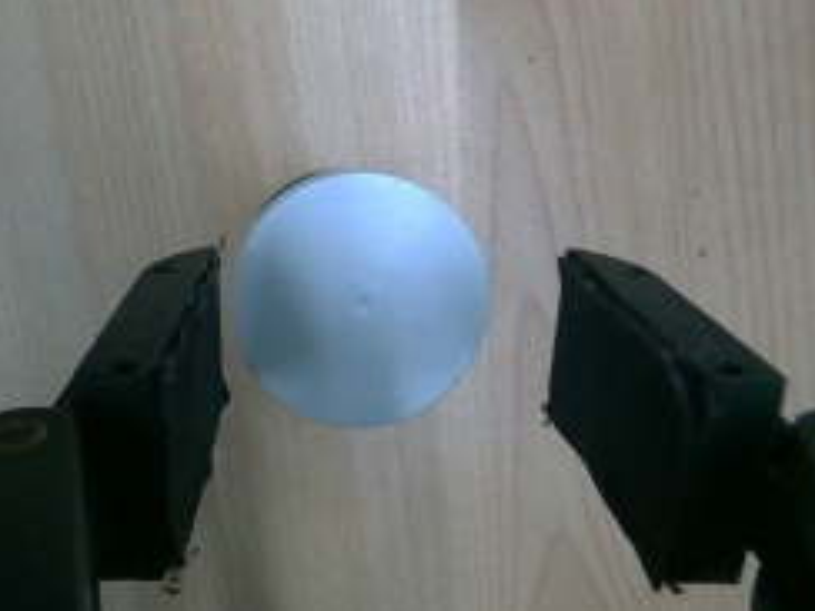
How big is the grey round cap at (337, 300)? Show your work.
True size ≈ 3.9 cm
Edges: (235, 300), (489, 300)
Apparent size = 489 - 235 = 254 px
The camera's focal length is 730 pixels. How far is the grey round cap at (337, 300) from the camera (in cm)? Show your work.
Distance = focal length × true size / apparent size = 730 × 3.9 / 254 = 11.2 cm
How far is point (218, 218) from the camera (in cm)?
16.1
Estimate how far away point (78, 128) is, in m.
0.156
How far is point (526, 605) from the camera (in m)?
0.178
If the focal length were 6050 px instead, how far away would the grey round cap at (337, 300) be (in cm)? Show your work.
Distance = focal length × true size / apparent size = 6050 × 3.9 / 254 = 92.9 cm
